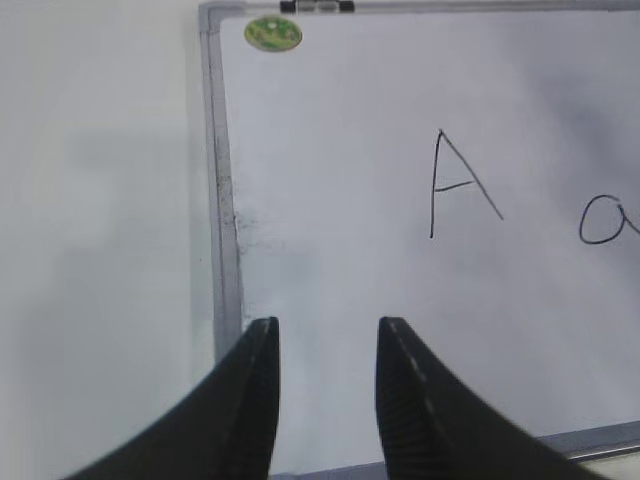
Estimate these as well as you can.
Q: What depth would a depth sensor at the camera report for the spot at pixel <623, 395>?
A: Approximately 31.6 centimetres
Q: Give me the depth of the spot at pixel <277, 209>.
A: Approximately 36.7 centimetres
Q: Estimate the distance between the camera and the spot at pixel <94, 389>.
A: Approximately 29.1 centimetres
